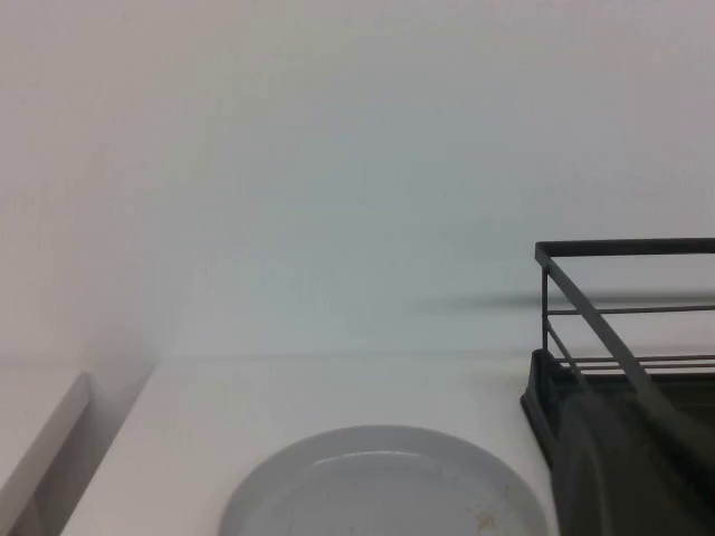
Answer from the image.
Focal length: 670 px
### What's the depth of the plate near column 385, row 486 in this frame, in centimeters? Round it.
Depth: 45 centimeters.

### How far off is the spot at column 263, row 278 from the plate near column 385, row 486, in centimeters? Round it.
roughly 22 centimeters

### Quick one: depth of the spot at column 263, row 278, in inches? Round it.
Somewhere near 23 inches.

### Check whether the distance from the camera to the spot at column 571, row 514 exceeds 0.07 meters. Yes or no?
yes

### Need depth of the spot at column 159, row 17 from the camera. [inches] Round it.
That's 20 inches.

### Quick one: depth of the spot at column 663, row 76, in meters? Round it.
I'd say 0.52 meters.

